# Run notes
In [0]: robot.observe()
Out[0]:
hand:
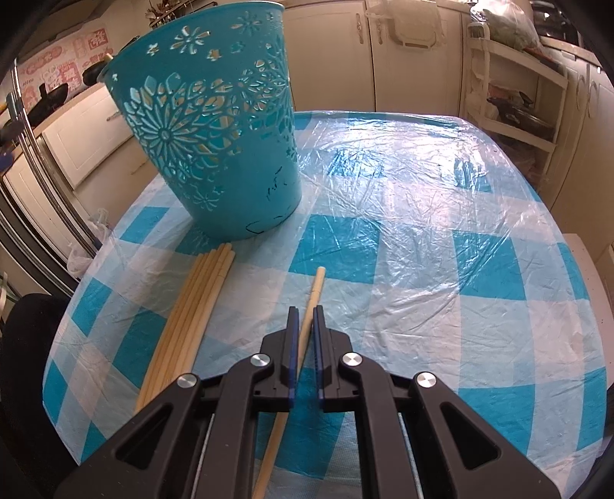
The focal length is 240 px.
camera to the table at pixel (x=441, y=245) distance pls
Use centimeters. 14.4
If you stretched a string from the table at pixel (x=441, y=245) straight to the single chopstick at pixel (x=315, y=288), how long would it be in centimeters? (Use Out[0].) 9.1
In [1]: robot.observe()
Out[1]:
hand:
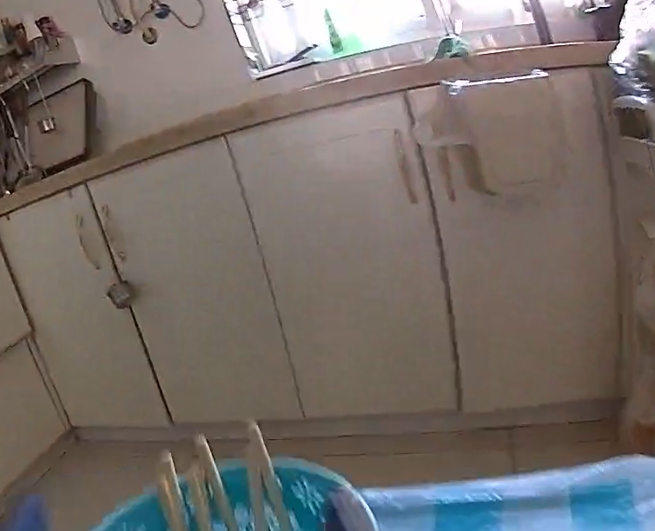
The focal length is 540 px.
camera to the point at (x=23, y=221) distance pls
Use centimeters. 120.4
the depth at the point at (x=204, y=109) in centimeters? 158.3
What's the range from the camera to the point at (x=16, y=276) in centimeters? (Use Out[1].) 126.3
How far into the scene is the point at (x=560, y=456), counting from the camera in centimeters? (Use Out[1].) 100.0
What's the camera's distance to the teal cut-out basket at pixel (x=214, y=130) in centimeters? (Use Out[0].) 10.6
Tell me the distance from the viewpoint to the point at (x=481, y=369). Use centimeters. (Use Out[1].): 108.5
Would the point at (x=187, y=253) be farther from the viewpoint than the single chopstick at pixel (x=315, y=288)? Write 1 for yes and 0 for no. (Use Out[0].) 1
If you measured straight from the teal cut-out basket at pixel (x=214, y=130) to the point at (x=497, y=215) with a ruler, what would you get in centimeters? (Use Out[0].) 21.6
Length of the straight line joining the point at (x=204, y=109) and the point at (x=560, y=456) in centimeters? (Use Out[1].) 134.7
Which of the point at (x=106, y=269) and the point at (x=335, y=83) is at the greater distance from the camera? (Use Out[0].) point at (x=335, y=83)
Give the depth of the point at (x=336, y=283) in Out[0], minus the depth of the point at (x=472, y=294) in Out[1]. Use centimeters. -89.6
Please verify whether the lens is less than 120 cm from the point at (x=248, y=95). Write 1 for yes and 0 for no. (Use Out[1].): 0
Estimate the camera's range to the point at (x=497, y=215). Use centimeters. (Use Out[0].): 14.9
